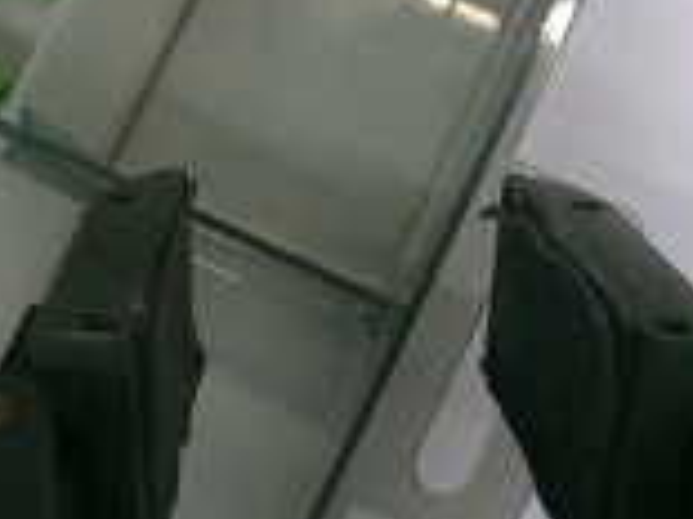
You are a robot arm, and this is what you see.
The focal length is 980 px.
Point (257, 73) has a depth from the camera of 14.4 centimeters.
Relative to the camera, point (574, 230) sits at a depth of 8.7 centimeters.
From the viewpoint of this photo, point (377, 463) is 10.5 centimeters away.
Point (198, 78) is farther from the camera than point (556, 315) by 6.1 centimeters.
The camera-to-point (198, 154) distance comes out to 14.3 centimeters.
